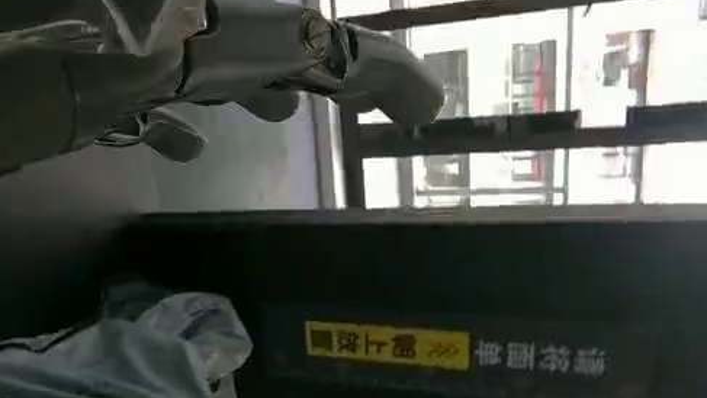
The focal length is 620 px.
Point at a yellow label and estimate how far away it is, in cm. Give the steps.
Location: (344, 342)
Endpoints: (305, 339), (469, 351)
Span in the image = sqrt((469 - 305)**2 + (351 - 339)**2) = 164 px
Physical span ~ 9.3 cm
Depth = focal length * physical span / span in the image = 620 * 9.3 / 164 = 35.2 cm
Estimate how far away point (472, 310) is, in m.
0.33
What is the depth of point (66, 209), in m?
0.35
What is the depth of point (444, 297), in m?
0.33
